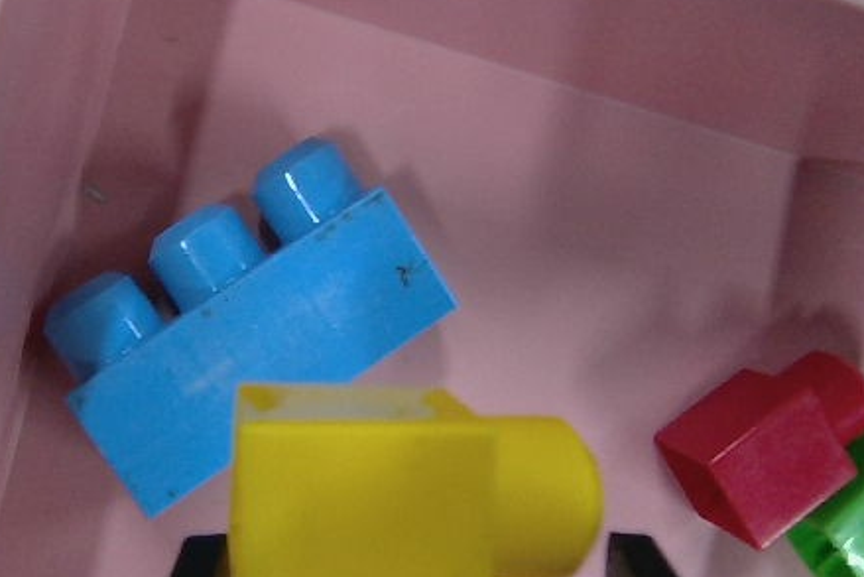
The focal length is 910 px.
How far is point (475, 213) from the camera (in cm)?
28.0
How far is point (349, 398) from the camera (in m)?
0.141
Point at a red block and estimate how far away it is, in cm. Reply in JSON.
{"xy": [756, 455], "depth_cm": 26.6}
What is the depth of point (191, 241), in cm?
24.0
